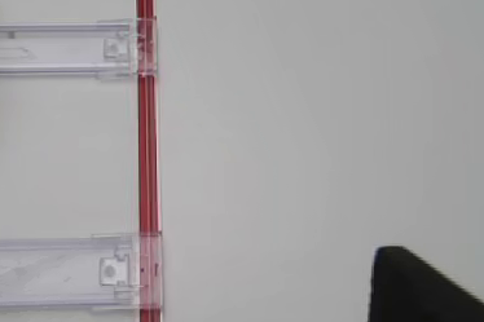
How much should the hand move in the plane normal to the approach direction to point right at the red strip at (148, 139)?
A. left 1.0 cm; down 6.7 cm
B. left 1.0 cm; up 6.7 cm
A. left 1.0 cm; down 6.7 cm
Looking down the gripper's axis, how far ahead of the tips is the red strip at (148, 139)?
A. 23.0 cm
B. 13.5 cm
A. 23.0 cm
